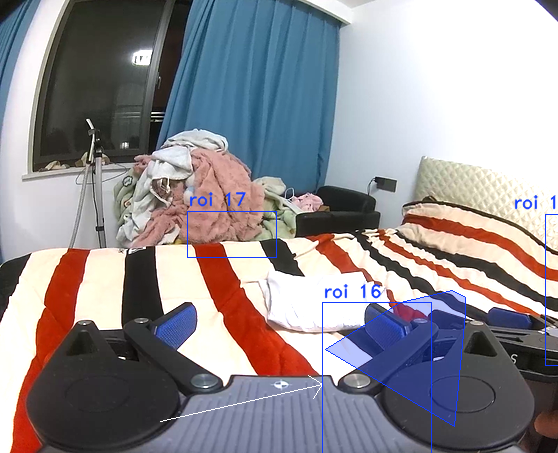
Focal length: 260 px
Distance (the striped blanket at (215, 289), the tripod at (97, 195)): 3.8 ft.
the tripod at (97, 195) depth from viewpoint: 4.1 ft.
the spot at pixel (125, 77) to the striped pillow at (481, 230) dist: 8.1 ft.
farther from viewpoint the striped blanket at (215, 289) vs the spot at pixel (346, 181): The spot at pixel (346, 181).
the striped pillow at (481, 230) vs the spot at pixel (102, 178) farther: The spot at pixel (102, 178).
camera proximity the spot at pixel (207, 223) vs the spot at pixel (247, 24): The spot at pixel (207, 223).
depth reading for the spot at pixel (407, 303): 2.3 ft.
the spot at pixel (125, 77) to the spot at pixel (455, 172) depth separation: 0.7 ft.
